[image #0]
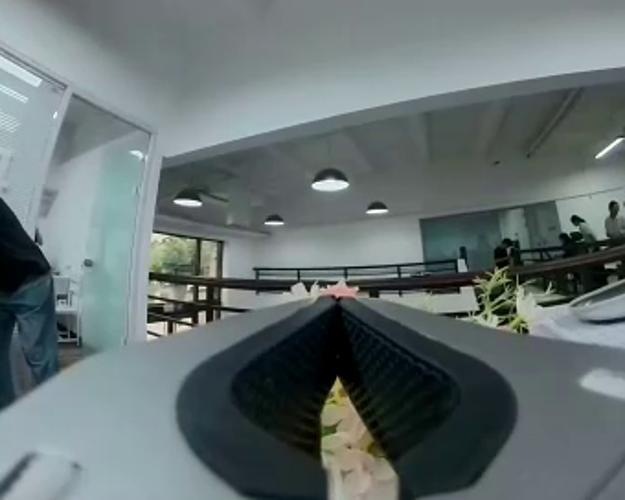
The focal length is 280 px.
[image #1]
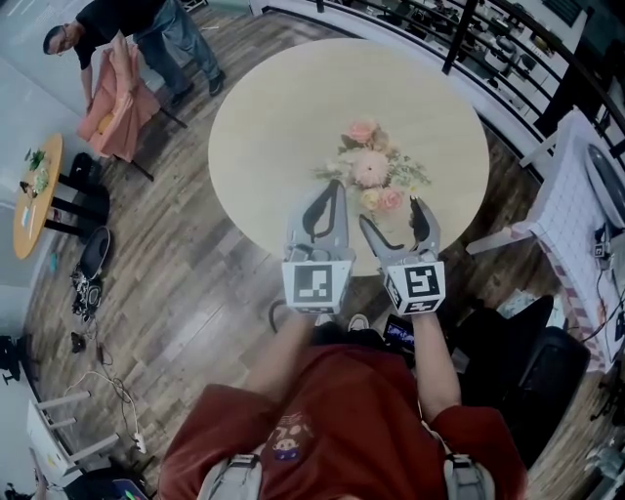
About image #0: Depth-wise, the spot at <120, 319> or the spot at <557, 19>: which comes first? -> the spot at <557, 19>
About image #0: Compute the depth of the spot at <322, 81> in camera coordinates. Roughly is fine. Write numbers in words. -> one hundred ninety-one centimetres
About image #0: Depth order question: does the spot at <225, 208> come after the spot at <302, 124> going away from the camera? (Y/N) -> Y
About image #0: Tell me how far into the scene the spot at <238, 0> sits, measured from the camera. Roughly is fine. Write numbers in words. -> one hundred ninety-nine centimetres
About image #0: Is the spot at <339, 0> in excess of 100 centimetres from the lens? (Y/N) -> Y
